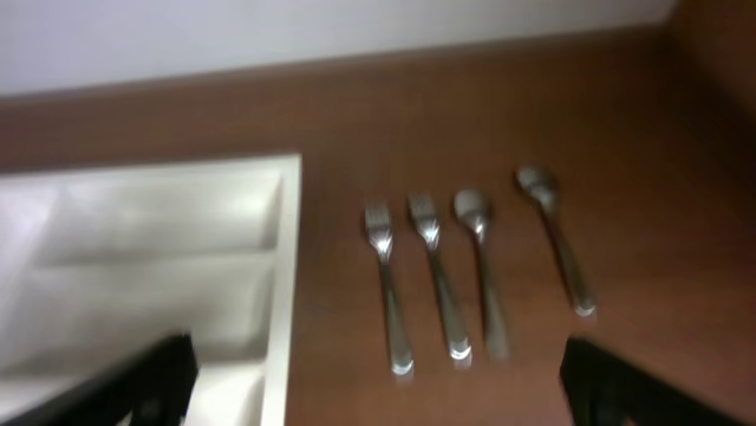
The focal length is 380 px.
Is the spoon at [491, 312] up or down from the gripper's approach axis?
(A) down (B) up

A

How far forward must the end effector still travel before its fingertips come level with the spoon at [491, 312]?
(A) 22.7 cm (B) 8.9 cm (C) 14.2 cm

A

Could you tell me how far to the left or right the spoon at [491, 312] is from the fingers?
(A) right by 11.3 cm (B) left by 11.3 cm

A

